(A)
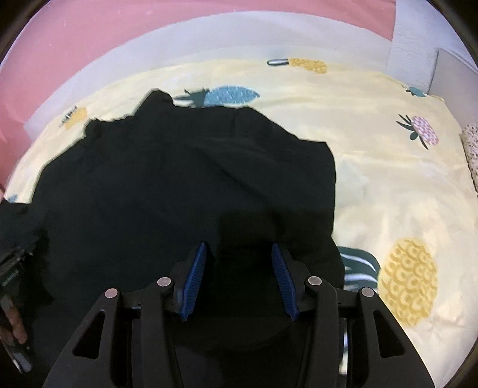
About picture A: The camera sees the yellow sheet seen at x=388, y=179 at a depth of 17.7 cm.
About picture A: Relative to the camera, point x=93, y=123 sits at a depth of 23.7 cm.
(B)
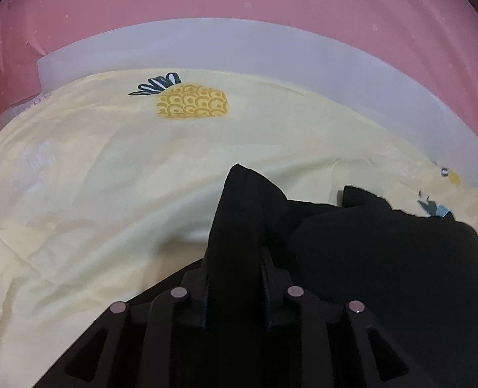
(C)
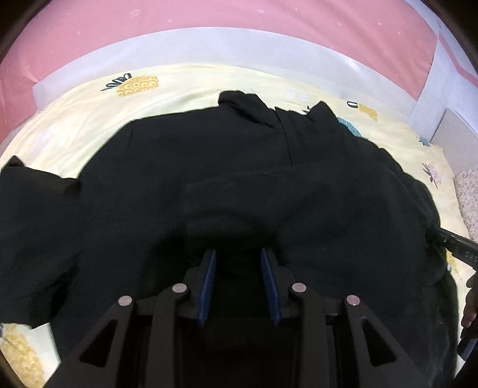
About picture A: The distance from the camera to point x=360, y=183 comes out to 17.5 cm.
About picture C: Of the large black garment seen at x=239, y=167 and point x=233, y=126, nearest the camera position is the large black garment seen at x=239, y=167.
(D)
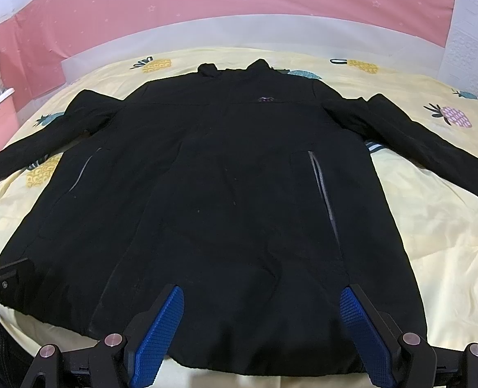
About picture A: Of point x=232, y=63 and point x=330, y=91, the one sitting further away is point x=232, y=63.
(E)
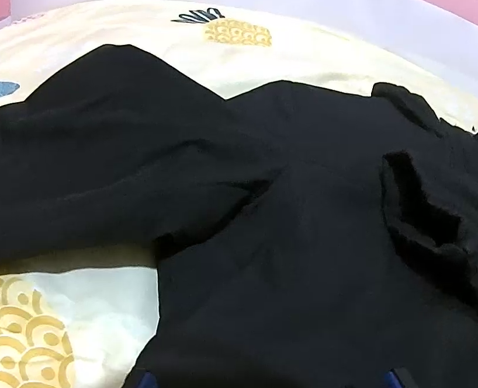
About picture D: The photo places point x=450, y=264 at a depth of 20.1 cm.
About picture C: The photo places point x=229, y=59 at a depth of 40.8 cm.
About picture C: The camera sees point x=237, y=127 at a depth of 21.4 cm.
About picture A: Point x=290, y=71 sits 33.9 cm from the camera.
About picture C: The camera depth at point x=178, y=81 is 35.5 cm.
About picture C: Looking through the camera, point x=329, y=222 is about 15.7 cm away.
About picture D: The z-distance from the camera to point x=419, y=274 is 20.0 cm.
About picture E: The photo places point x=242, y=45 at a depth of 54.5 cm.
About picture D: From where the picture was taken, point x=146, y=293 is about 19.2 cm away.
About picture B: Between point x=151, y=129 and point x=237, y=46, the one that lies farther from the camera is point x=237, y=46.
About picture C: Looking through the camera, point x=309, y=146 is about 21.4 cm away.
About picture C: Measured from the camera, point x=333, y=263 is 14.3 cm away.
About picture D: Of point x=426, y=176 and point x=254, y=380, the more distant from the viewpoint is point x=426, y=176.
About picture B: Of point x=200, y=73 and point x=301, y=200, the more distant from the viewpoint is point x=200, y=73.
